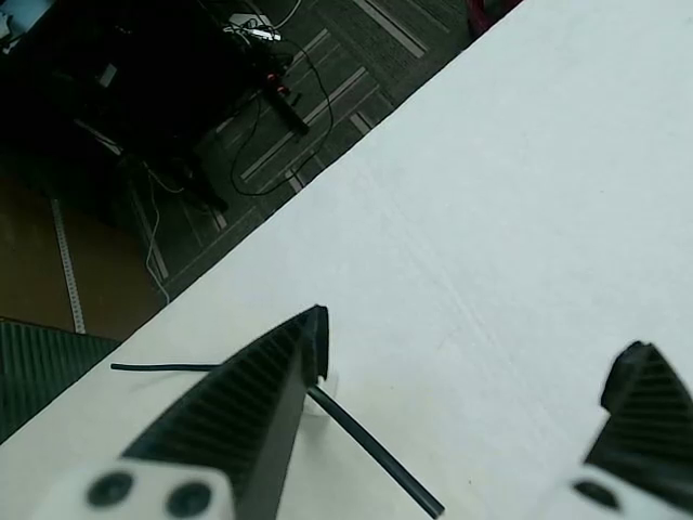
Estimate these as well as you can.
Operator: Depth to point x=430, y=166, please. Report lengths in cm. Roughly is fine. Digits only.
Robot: 34
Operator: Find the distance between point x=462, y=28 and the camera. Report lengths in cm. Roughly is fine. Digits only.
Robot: 132
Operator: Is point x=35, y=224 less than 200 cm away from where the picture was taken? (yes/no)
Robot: yes
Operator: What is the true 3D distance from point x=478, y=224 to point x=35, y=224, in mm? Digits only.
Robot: 1350
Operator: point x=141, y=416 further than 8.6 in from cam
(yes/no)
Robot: yes
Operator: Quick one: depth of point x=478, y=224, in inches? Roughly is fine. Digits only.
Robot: 12
